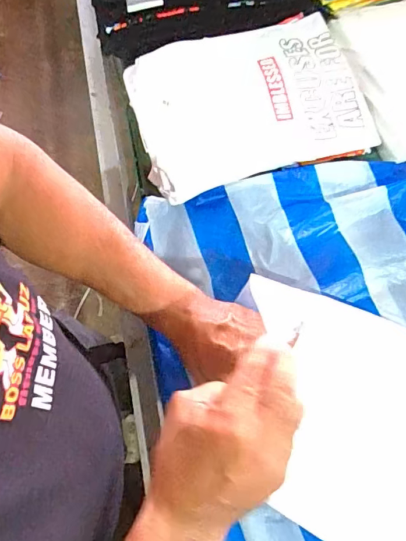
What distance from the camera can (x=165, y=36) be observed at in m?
0.573

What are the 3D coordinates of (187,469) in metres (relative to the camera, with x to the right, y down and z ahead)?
(-0.012, 0.133, 0.295)

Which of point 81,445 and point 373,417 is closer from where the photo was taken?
point 81,445

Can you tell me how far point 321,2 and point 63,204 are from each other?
0.516m

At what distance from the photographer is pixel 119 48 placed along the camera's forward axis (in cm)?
58.6

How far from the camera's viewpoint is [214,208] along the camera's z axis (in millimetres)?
539

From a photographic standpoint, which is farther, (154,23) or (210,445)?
(154,23)

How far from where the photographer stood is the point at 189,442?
0.978ft

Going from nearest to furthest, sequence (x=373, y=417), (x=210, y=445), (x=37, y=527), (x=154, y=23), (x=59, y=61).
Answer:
(x=37, y=527) → (x=210, y=445) → (x=373, y=417) → (x=154, y=23) → (x=59, y=61)

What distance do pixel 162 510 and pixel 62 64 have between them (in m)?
1.893

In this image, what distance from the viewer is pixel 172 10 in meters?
0.553

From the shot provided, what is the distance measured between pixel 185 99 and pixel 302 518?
0.475 m

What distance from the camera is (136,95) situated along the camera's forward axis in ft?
1.855

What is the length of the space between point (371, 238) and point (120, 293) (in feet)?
0.991

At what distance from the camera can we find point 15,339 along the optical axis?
9.52 inches

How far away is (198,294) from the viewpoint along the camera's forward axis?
16.99 inches

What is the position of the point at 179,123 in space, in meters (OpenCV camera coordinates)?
(-0.033, -0.194, 0.540)

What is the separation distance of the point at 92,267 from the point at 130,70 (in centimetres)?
34.2

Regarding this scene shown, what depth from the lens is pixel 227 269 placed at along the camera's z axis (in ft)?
1.716

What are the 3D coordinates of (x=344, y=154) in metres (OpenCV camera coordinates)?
(0.176, -0.149, 0.543)

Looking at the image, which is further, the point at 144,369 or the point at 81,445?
the point at 144,369

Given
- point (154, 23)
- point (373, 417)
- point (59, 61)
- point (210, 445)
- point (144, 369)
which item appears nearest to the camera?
point (210, 445)

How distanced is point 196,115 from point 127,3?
0.583 feet
